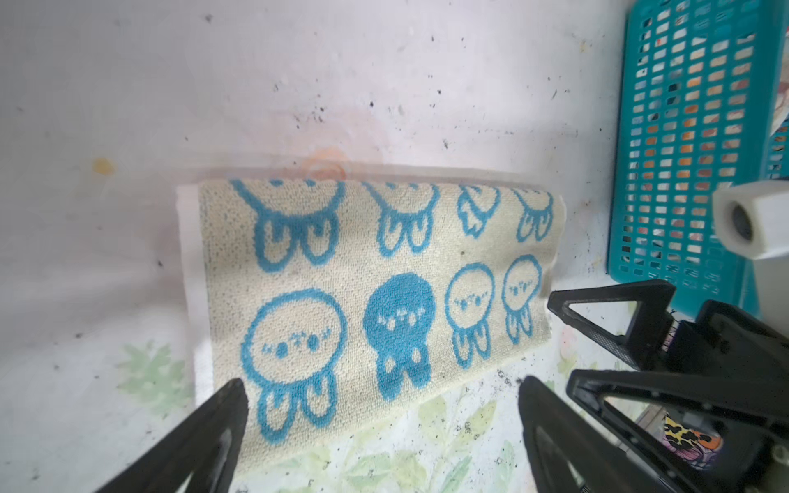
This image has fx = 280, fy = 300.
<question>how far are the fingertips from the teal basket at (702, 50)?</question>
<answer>37 cm</answer>
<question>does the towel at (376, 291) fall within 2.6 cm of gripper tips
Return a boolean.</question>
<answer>false</answer>
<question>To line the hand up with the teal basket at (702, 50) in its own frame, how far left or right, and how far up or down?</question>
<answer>right 27 cm, then up 11 cm</answer>
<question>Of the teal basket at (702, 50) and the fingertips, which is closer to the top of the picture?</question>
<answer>the teal basket at (702, 50)</answer>
